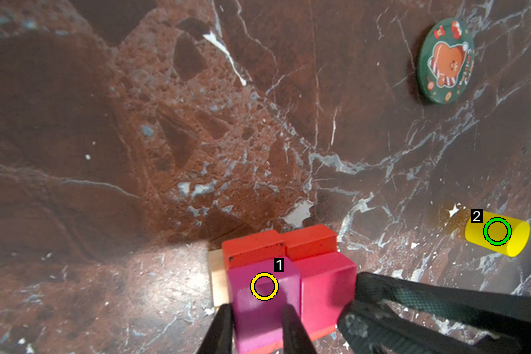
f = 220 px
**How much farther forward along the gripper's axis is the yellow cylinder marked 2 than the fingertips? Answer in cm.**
8.9 cm

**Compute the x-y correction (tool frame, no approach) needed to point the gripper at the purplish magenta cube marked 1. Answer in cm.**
0.2 cm to the right, then 1.5 cm up

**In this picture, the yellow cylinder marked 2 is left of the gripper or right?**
right

